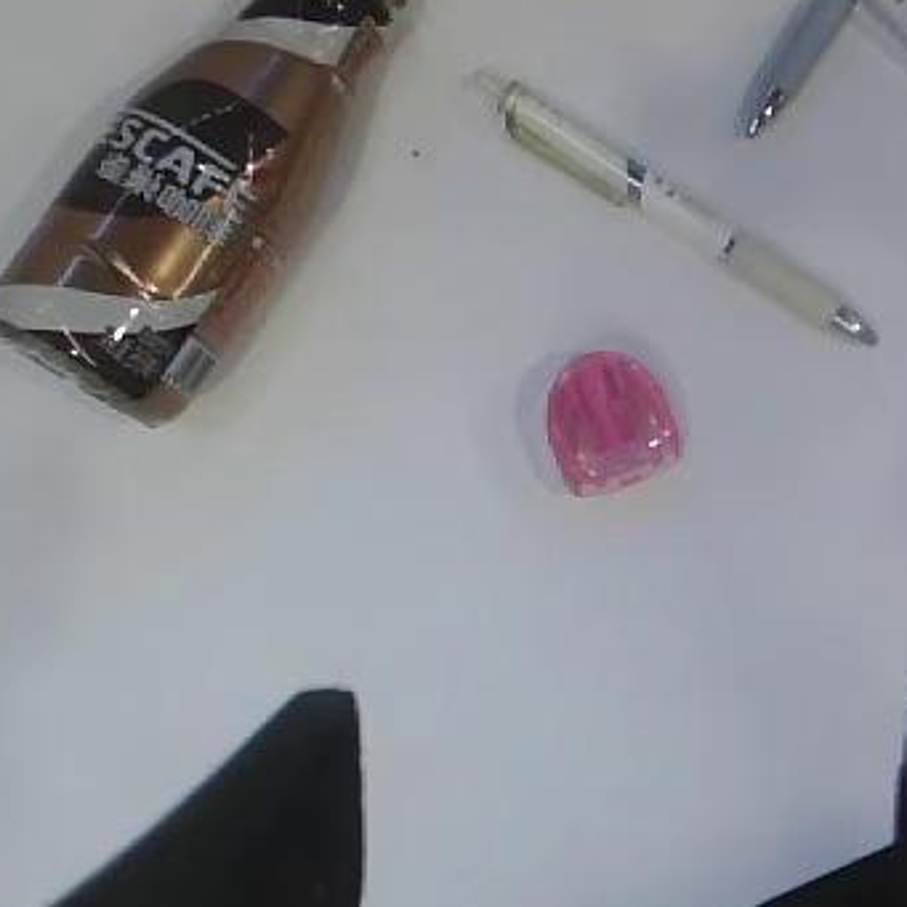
(1) Can you measure the pen seen at 538,126 to the pink translucent pencil sharpener seen at 615,437? No need to be exact. Use a full sentence.
Solution: The pink translucent pencil sharpener seen at 615,437 lies at a distance from the pen seen at 538,126 of about 10 cm.
(2) To grasp the pink translucent pencil sharpener, what opening width is needed? No need to be exact. Use a full sentence.
Solution: The true width of the pink translucent pencil sharpener is 4 cm.
(3) please estimate depth for the pink translucent pencil sharpener
No need to be exact. Use a full sentence.
Solution: The distance from the camera to the pink translucent pencil sharpener is 39 cm.
